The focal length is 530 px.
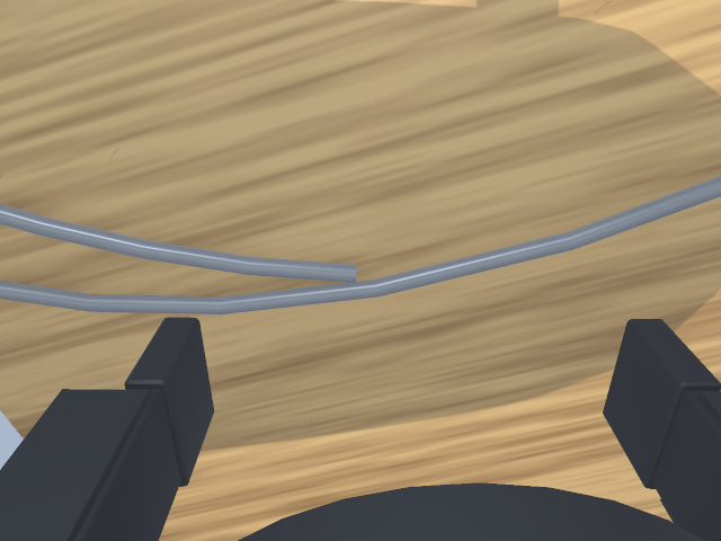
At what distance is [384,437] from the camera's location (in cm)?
19.5

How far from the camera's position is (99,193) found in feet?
0.488

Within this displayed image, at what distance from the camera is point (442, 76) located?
5.32 inches

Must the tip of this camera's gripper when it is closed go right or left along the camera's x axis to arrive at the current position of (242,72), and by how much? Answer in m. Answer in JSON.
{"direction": "left", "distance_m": 0.040}

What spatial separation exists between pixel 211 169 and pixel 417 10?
0.067 meters

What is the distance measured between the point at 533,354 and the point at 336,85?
0.350ft

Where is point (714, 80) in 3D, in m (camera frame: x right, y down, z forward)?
(0.090, -0.048, 0.136)

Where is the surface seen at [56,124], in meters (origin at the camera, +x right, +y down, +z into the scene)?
(-0.079, -0.038, 0.139)

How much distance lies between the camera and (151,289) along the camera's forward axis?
16.4 cm

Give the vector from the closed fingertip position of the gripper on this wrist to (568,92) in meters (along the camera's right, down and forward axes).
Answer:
(0.043, -0.067, 0.022)

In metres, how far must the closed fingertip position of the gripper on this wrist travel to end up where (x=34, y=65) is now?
0.118

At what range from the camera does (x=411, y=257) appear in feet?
0.523

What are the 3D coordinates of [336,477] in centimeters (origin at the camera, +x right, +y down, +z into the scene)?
(-0.9, 7.9, 20.4)

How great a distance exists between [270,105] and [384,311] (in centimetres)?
7.1

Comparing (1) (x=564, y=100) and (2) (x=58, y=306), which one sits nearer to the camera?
(1) (x=564, y=100)

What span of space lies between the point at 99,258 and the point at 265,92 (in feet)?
0.233

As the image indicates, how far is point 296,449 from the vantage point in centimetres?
19.7

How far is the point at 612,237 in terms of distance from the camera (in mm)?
157

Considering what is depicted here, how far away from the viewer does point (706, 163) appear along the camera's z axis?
0.482 ft

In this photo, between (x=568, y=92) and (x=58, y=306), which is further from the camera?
(x=58, y=306)

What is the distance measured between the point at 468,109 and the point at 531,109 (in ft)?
0.054

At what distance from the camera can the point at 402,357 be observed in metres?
0.177

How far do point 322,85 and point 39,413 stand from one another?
0.150 m
